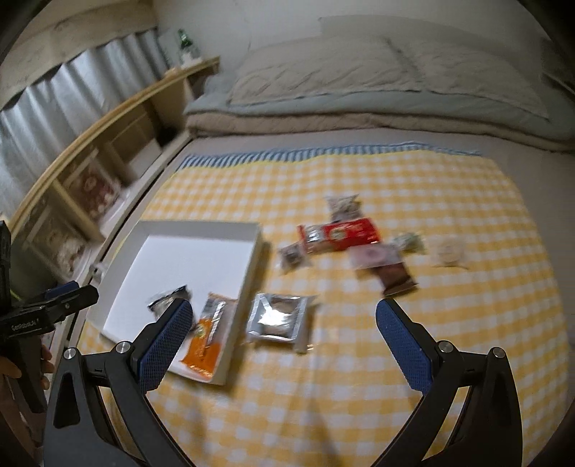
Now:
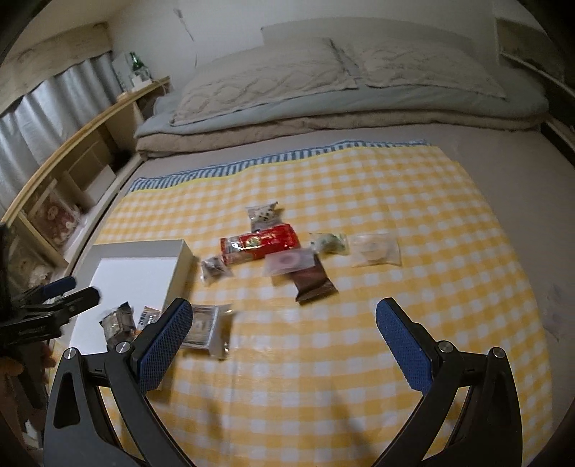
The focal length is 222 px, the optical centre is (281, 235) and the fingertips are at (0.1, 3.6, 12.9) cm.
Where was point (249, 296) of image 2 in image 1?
[332, 288]
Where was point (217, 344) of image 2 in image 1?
[302, 337]
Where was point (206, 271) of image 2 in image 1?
[284, 258]
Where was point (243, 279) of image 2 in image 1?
[324, 270]
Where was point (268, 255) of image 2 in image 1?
[352, 248]
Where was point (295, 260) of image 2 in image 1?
[381, 255]
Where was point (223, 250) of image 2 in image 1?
[303, 238]
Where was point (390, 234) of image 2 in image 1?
[460, 239]
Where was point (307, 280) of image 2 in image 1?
[393, 276]
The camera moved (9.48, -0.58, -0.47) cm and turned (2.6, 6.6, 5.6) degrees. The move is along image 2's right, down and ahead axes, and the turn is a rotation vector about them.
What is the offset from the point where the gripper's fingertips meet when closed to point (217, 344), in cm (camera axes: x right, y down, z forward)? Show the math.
In image 1: (302, 337)
Lens distortion: too large to triangulate
Estimated depth ~ 26.5 cm
Right of the camera ~ -8.7 cm
Down from the camera ~ 14.9 cm
Offset = (right, down, depth) - fingertips = (-8.7, 14.9, 26.5) - (0.1, 3.6, 12.9) = (-8.8, 11.3, 13.6) cm
Between the fingers? no
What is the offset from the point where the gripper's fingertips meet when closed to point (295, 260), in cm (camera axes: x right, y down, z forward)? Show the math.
In image 1: (381, 255)
Lens distortion: too large to triangulate
Estimated depth ~ 32.3 cm
Right of the camera = (x - centre x) * depth / focal length = (295 - 281) * 32.3 / 222 = 2.0 cm
Down from the camera = (y - centre y) * depth / focal length = (260 - 235) * 32.3 / 222 = 3.6 cm
Offset = (right, down, depth) - fingertips = (2.0, 3.6, 32.3) - (0.1, 3.6, 12.9) = (1.9, 0.0, 19.4) cm
Between the fingers? no
